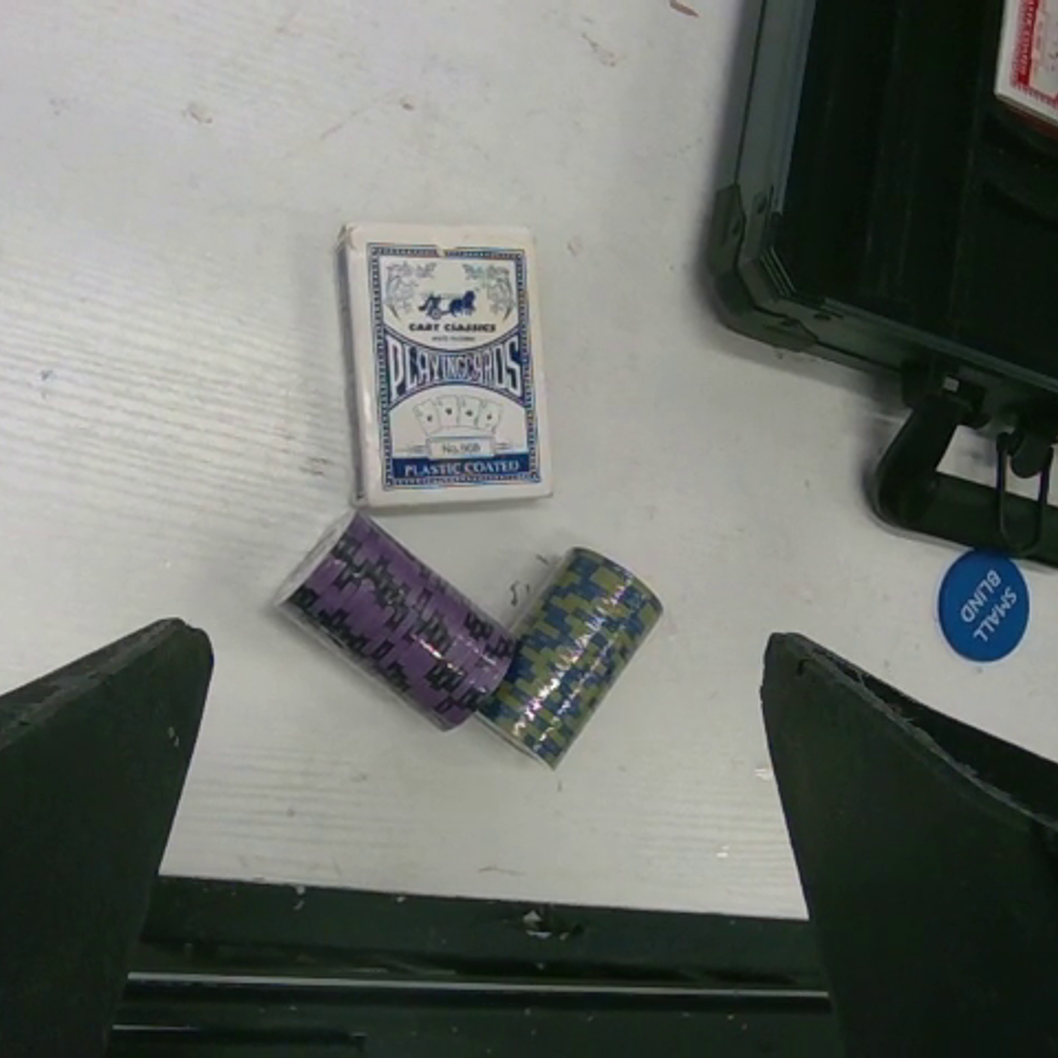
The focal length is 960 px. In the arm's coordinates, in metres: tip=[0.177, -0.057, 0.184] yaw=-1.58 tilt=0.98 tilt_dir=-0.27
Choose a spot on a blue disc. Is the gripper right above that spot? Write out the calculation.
Blue disc: at (981, 589)
Spot straight below the gripper: (326, 616)
Error right in the picture: about 0.288 m
Error up in the picture: about 0.010 m
Picture right, in the arm's axes = (cos(yaw), sin(yaw)) = (cos(-1.58), sin(-1.58)) = (-0.009, -1.000)
Picture up, in the arm's axes = (-sin(yaw), cos(yaw)) = (1.000, -0.009)
Move = error right * picture right + error up * picture up = 0.288 * (-0.009, -1.000) + 0.010 * (1.000, -0.009) = (0.007, -0.288) m
New position = tip + move = (0.177, -0.057) + (0.007, -0.288) = (0.184, -0.345) m
Distance to move = sqrt(0.007^2 + (-0.288)^2) = 0.288 m
Lined up (within 0.02 m)? 0.288 >= 0.02, so no
